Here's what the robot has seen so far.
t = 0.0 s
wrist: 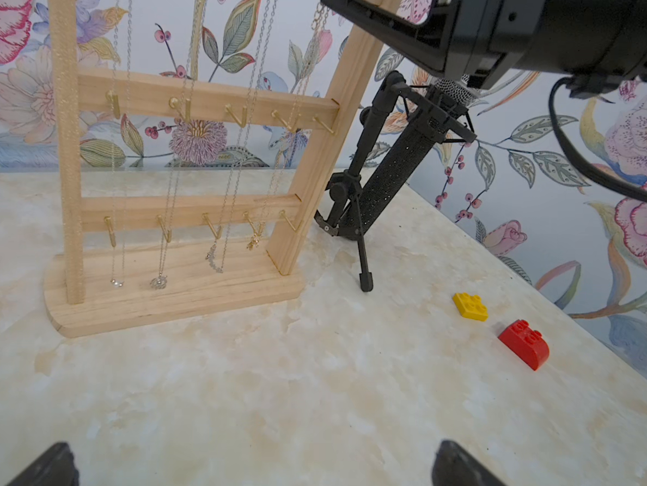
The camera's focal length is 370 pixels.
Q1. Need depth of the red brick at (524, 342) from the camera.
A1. Estimated at 0.463 m.

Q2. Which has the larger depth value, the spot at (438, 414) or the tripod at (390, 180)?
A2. Farther: the tripod at (390, 180)

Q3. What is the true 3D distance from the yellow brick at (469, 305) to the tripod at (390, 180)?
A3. My estimate is 0.174 m.

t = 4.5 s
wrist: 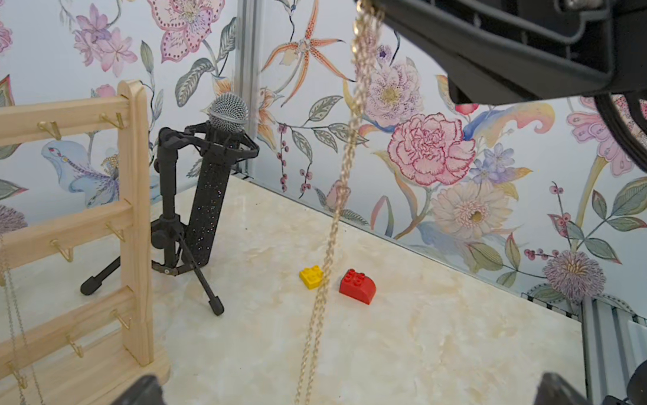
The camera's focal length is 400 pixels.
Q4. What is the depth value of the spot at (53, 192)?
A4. About 0.606 m.

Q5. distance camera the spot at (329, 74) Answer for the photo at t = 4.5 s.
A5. Approximately 0.768 m.

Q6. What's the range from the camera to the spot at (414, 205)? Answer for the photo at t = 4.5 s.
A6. 0.763 m or so.

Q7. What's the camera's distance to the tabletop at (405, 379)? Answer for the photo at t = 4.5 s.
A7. 0.473 m from the camera.

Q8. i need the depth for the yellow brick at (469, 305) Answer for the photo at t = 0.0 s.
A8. About 0.488 m.

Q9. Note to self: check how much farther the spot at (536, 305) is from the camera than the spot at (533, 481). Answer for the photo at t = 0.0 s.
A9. Around 0.233 m deeper.

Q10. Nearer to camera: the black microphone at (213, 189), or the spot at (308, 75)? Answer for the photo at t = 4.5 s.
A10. The black microphone at (213, 189) is closest.

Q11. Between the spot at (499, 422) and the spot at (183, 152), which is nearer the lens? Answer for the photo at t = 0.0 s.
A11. Closer: the spot at (499, 422)

